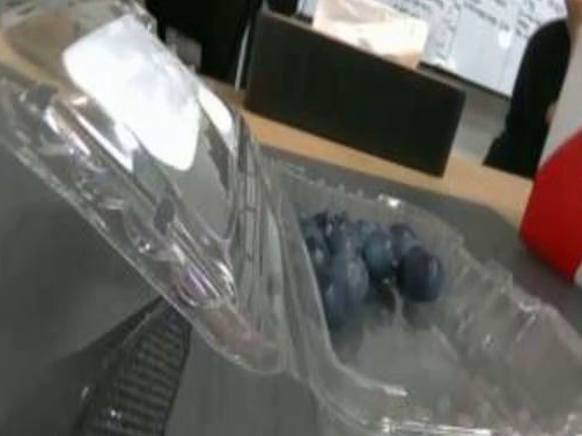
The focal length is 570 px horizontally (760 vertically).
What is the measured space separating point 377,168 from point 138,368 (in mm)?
483

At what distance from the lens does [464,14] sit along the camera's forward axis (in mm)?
2748

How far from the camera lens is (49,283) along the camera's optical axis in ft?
0.705

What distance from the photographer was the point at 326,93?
605 mm

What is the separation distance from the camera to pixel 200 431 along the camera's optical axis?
0.556ft

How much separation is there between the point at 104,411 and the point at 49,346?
107mm

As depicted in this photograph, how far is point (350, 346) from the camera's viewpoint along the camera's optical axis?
0.736 feet

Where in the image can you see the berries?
[368, 259]

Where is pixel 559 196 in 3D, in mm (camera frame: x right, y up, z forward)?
(213, 13, 420)

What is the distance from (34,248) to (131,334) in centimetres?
15.3

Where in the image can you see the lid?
[95, 127]

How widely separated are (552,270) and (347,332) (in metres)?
0.268

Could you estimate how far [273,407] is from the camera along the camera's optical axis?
0.615ft

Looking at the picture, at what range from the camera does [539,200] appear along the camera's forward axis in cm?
43.9

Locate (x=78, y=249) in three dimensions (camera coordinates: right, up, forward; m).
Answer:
(-0.086, -0.010, 0.245)

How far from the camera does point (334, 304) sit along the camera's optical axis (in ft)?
0.764
